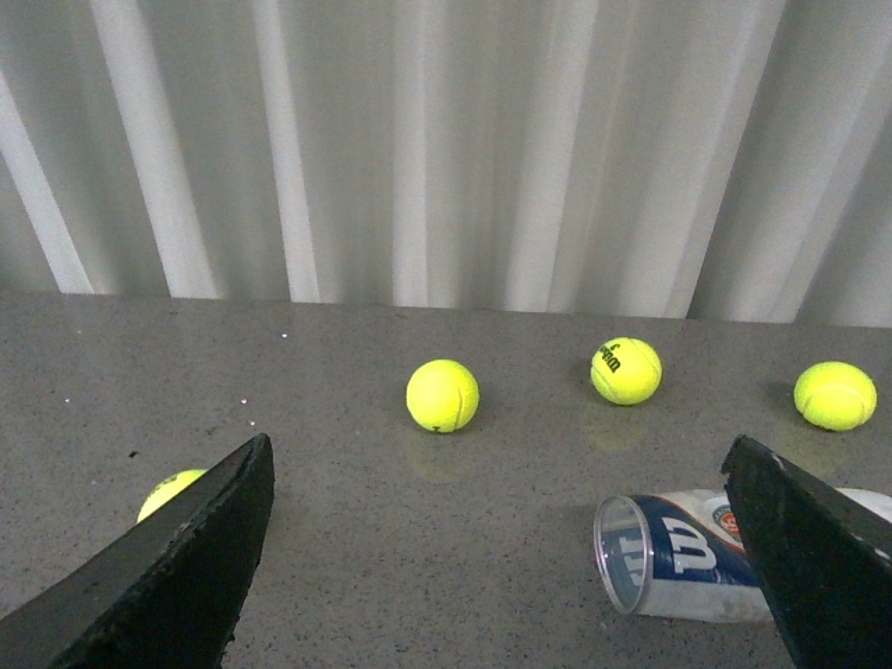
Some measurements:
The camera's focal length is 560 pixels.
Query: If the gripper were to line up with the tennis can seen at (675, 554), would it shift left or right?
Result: Right!
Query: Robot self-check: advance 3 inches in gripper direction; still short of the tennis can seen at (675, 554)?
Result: yes
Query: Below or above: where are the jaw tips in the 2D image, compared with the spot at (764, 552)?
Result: Above
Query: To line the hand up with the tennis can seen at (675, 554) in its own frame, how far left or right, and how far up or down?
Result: Right 4.7 inches, down 7.3 inches
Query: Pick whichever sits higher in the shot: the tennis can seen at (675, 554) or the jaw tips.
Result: The jaw tips
